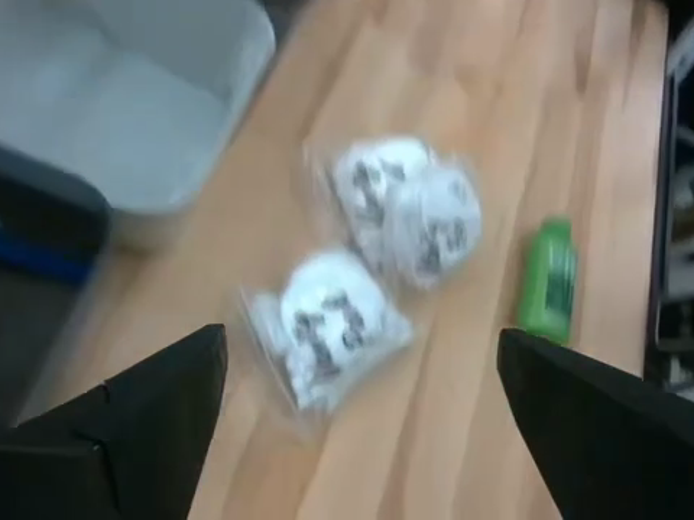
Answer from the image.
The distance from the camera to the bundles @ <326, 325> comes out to 0.261m.
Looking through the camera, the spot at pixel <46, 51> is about 0.280m away.
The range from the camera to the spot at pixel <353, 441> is 0.280m.
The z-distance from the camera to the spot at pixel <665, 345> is 0.372m.
